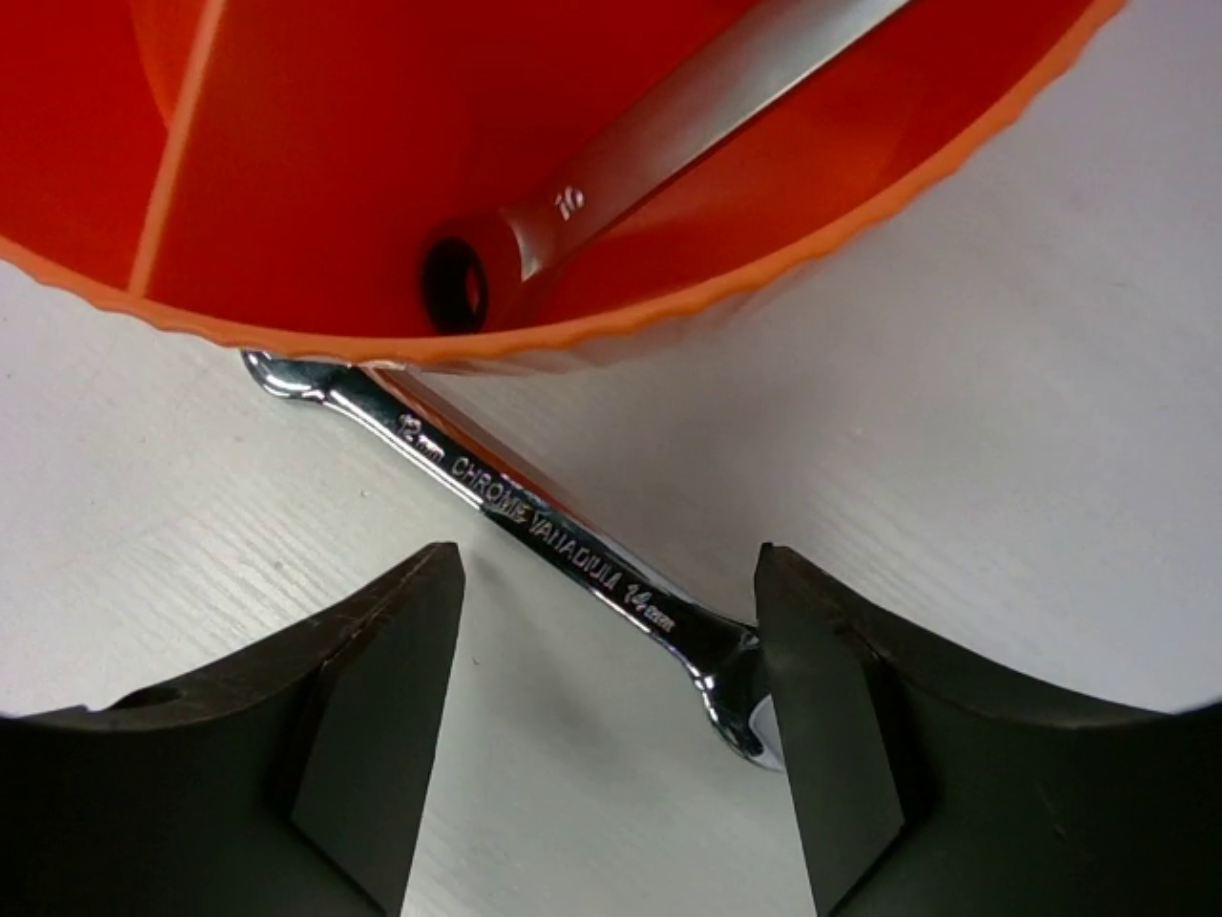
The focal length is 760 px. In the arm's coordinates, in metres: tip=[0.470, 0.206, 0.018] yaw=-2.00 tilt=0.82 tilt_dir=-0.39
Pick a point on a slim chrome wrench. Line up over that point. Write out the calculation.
Slim chrome wrench: at (543, 526)
Spot straight below the gripper: (605, 558)
Gap right in the image ~ -0.013 m
Gap up in the image ~ 0.006 m
Image right, in the arm's axes = (cos(yaw), sin(yaw)) = (cos(-2.00), sin(-2.00)) = (-0.416, -0.909)
Image up, in the arm's axes = (-sin(yaw), cos(yaw)) = (0.909, -0.416)
Move = gap right * image right + gap up * image up = -0.013 * (-0.416, -0.909) + 0.006 * (0.909, -0.416) = (0.011, 0.009) m
New position = tip + move = (0.470, 0.206) + (0.011, 0.009) = (0.481, 0.215) m
Distance to move = sqrt(0.011**2 + 0.009**2) = 0.014 m
Already lined up (within 0.02 m)? 0.014 < 0.02, so yes
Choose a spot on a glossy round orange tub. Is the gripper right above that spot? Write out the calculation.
Glossy round orange tub: at (323, 170)
Spot straight below the gripper: (605, 558)
Gap right in the image ~ -0.029 m
Gap up in the image ~ 0.056 m
Image right, in the arm's axes = (cos(yaw), sin(yaw)) = (cos(-2.00), sin(-2.00)) = (-0.416, -0.909)
Image up, in the arm's axes = (-sin(yaw), cos(yaw)) = (0.909, -0.416)
Move = gap right * image right + gap up * image up = -0.029 * (-0.416, -0.909) + 0.056 * (0.909, -0.416) = (0.063, 0.003) m
New position = tip + move = (0.470, 0.206) + (0.063, 0.003) = (0.533, 0.209) m
Distance to move = sqrt(0.063**2 + 0.003**2) = 0.063 m
Lined up (within 0.02 m)? 0.063 >= 0.02, so no
